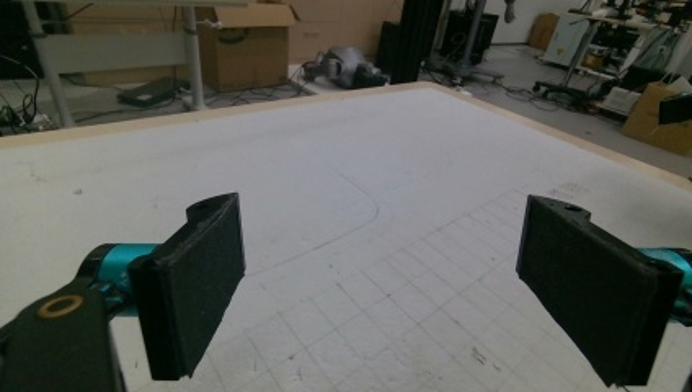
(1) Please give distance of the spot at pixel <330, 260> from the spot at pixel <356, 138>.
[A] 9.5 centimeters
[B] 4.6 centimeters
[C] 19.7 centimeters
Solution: [C] 19.7 centimeters
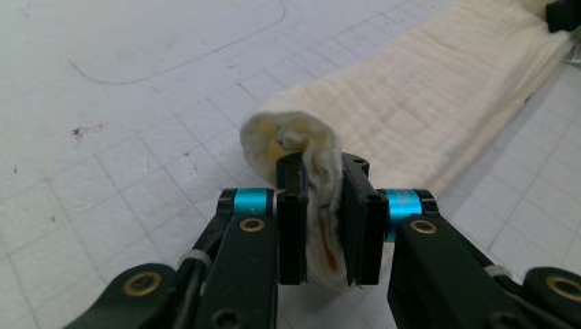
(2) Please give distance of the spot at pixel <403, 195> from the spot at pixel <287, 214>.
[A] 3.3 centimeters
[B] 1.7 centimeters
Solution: [A] 3.3 centimeters
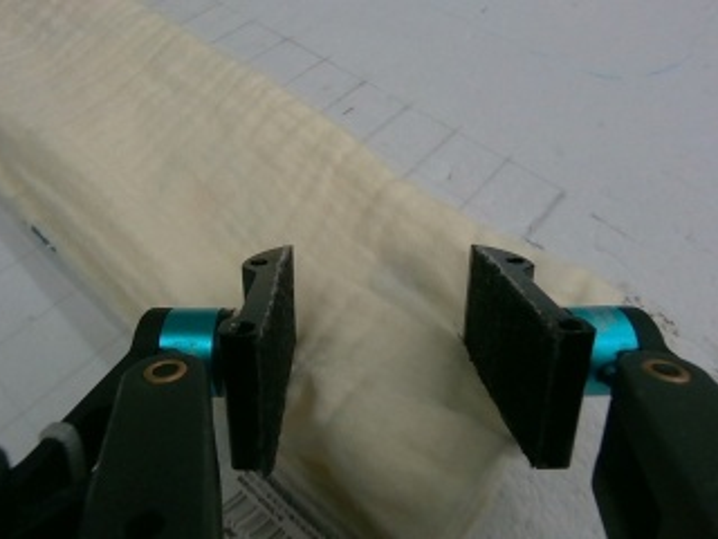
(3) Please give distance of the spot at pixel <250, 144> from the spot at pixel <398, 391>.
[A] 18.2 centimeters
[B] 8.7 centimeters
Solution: [B] 8.7 centimeters
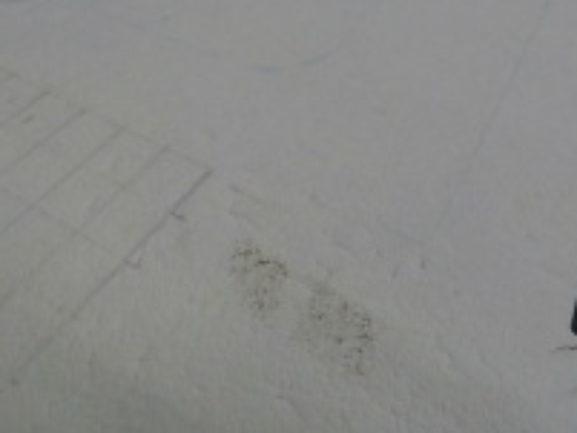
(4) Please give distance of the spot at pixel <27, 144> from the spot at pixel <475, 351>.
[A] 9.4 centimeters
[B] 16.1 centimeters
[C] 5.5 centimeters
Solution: [B] 16.1 centimeters
